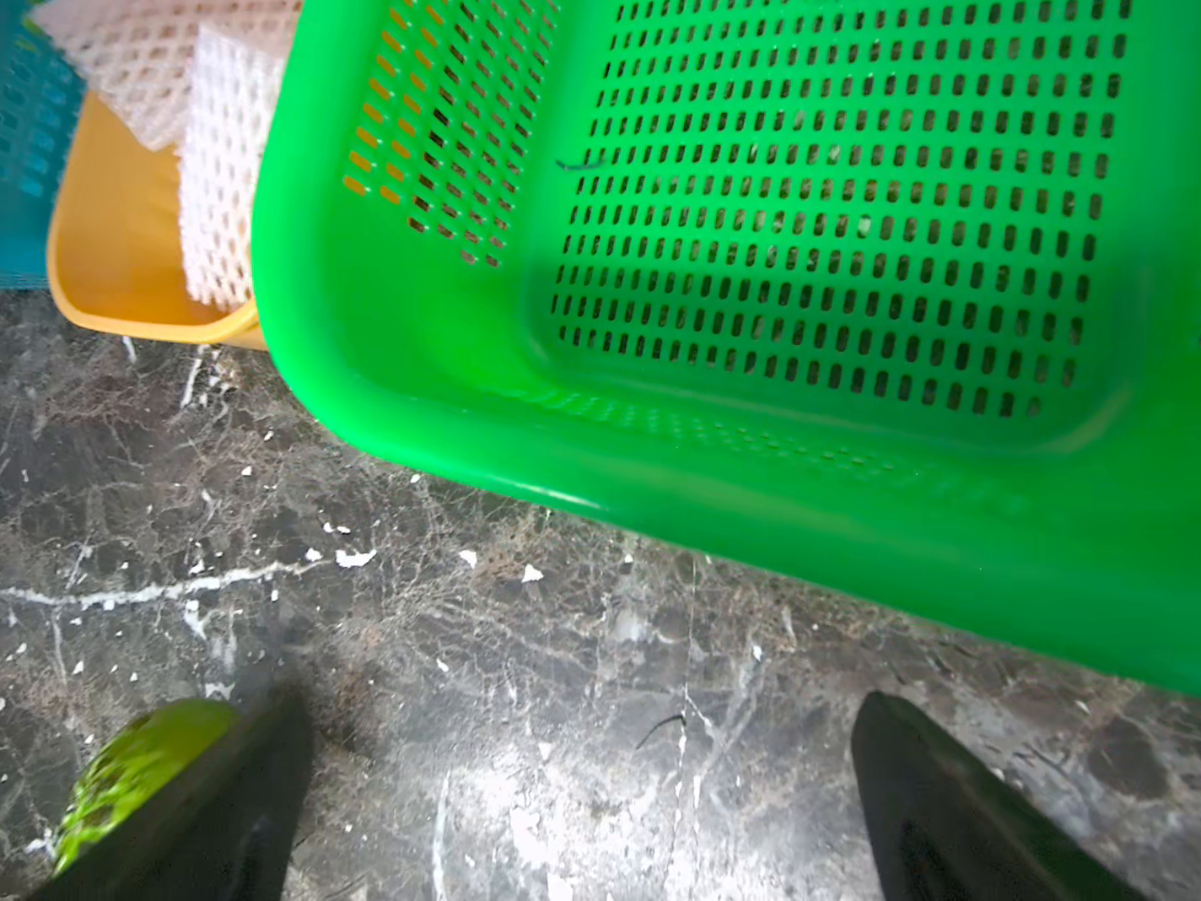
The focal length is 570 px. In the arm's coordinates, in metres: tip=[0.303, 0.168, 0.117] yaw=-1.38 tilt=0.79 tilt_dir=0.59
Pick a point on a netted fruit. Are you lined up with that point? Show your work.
Netted fruit: at (139, 766)
Where the gripper would land, going straight down: (691, 650)
Error right in the image: about -0.190 m
Error up in the image: about -0.041 m
Image right, in the arm's axes = (cos(yaw), sin(yaw)) = (cos(-1.38), sin(-1.38)) = (0.190, -0.982)
Image up, in the arm's axes = (-sin(yaw), cos(yaw)) = (0.982, 0.190)
Move = error right * image right + error up * image up = -0.190 * (0.190, -0.982) + (-0.041) * (0.982, 0.190) = (-0.076, 0.179) m
New position = tip + move = (0.303, 0.168) + (-0.076, 0.179) = (0.227, 0.347) m
Distance to move = sqrt((-0.076)^2 + 0.179^2) = 0.194 m
Lined up (within 0.02 m)? 0.194 >= 0.02, so no
